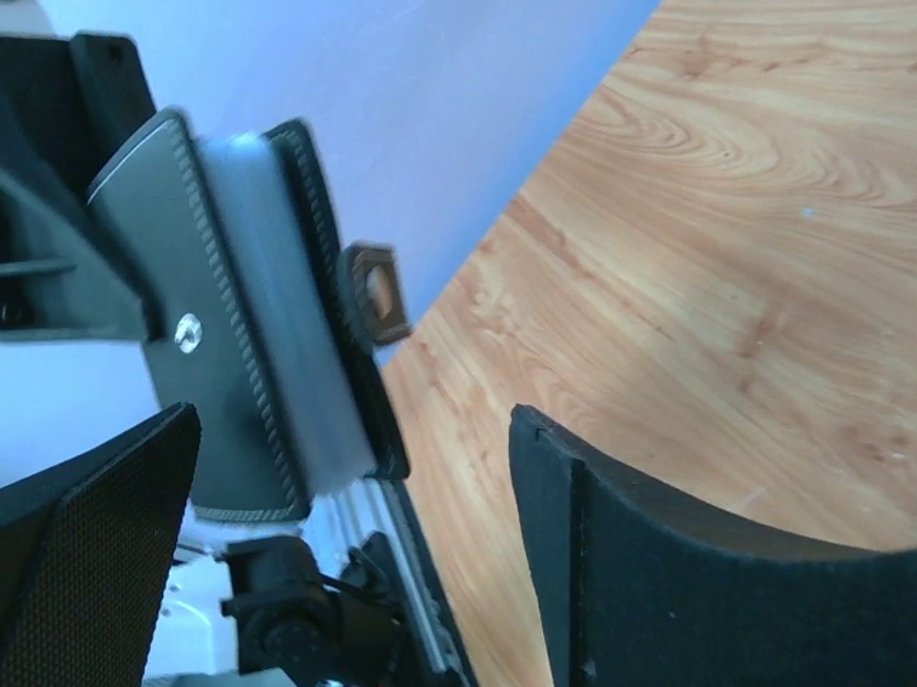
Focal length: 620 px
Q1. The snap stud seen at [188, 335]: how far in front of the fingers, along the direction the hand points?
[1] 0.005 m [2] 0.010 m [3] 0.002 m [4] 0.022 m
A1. 4

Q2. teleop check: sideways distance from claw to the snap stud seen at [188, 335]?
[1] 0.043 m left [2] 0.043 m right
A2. 1

